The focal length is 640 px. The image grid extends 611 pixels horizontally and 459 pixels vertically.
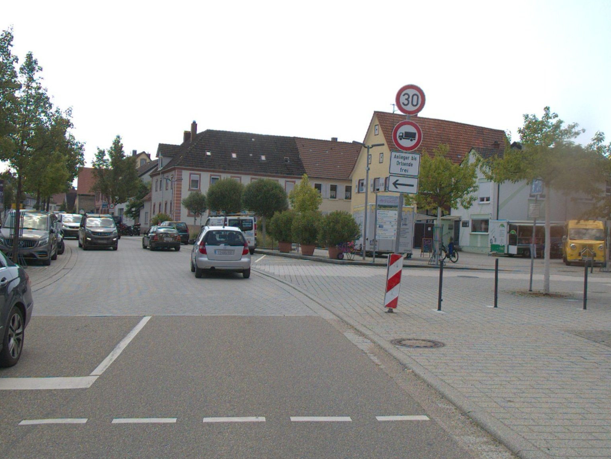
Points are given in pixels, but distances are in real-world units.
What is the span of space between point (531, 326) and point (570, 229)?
2877cm

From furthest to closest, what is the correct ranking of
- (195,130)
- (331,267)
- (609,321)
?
(195,130)
(331,267)
(609,321)

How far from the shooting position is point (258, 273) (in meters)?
22.2

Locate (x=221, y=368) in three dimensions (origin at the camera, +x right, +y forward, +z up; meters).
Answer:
(-0.94, 7.17, -1.48)

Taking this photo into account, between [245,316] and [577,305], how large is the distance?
7.72 meters

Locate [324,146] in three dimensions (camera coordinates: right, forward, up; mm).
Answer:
(2291, 78174, 9592)

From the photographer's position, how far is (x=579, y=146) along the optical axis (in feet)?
55.5

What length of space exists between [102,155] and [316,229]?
44.0 metres

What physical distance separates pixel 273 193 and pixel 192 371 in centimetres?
3368

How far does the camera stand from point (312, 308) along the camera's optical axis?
42.4 ft

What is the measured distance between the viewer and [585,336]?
32.3 feet

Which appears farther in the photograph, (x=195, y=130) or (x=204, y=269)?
(x=195, y=130)

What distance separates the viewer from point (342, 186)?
75408mm

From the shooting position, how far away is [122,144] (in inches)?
2761

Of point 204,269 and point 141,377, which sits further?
point 204,269

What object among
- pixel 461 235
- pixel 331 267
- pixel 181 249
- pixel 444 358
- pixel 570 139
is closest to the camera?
pixel 444 358

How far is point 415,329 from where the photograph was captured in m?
10.1

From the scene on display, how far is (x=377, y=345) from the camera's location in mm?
8649

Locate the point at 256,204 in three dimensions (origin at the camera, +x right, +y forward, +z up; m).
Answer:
(-3.13, 40.56, 1.54)

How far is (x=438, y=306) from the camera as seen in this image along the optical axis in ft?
44.5

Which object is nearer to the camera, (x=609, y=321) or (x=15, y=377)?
(x=15, y=377)

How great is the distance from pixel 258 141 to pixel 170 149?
10.8 metres

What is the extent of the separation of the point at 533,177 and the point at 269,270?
34.2 ft
